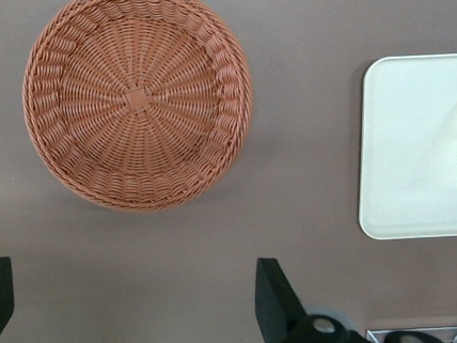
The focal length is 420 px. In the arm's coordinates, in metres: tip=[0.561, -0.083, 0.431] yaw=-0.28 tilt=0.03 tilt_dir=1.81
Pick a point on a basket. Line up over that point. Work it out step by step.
Basket: at (136, 96)
Spot straight below the gripper: (163, 128)
Offset right in the picture ~ -0.036 m
Offset up in the picture ~ 0.044 m
Picture right, in the arm's axes = (cos(yaw), sin(yaw)) = (cos(-0.28), sin(-0.28)) = (0.961, -0.276)
Picture up, in the arm's axes = (-sin(yaw), cos(yaw)) = (0.276, 0.961)
Move = offset right * picture right + offset up * picture up = -0.036 * (0.961, -0.276) + 0.044 * (0.276, 0.961) = (-0.022, 0.052) m
Target = tip + move = (0.561, -0.083) + (-0.022, 0.052) = (0.539, -0.031) m
Length of the move = sqrt((-0.022)**2 + 0.052**2) = 0.056 m
Already lined up (within 0.02 m)? 0.056 >= 0.02, so no
